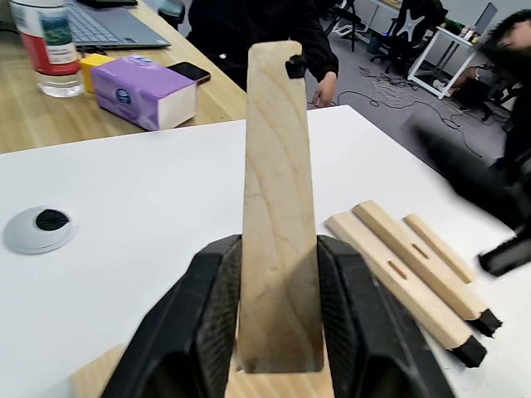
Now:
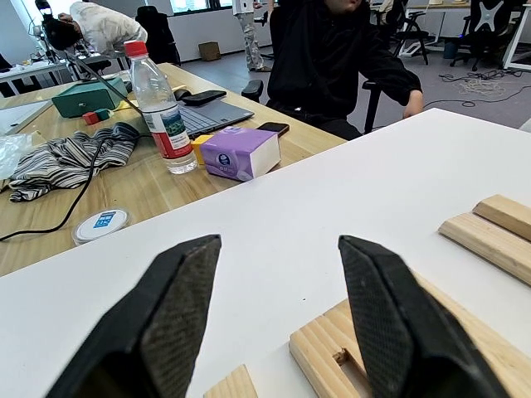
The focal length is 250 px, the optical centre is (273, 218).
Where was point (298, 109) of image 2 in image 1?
[223, 55]
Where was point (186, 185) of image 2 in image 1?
[64, 115]
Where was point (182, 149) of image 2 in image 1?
[64, 66]
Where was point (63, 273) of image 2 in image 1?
out of view
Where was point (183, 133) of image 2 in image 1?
[69, 46]
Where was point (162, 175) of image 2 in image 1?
[29, 92]
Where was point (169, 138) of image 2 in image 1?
[47, 48]
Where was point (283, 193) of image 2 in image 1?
[192, 156]
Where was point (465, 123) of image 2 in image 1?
[365, 127]
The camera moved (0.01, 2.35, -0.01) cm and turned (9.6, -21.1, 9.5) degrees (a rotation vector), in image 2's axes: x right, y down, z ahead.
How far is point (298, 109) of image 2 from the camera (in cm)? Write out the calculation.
In image 1: (223, 55)
Lens distortion: small
Without the rotation = (223, 55) rotated by (-9.6, 21.1, -9.5) degrees = (296, 114)
Disparity in y = 114 - 109 = 5 px, too small to triangulate
Estimated depth ~ 110.5 cm
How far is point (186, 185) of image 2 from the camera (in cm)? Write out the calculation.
In image 1: (64, 115)
Lens distortion: small
Without the rotation = (64, 115) rotated by (-9.6, 21.1, -9.5) degrees = (185, 197)
Disparity in y = 197 - 185 = 12 px
Pixels from centre = 197 - 218 = -21 px
Depth = (focal length * move down - pixels from centre * move ahead) / disparity = (250 * 2.35 - (-21) * (-0.01)) / 12 = (587.5 - 0.21) / 12 = 587.29 / 12 = 48.9 cm
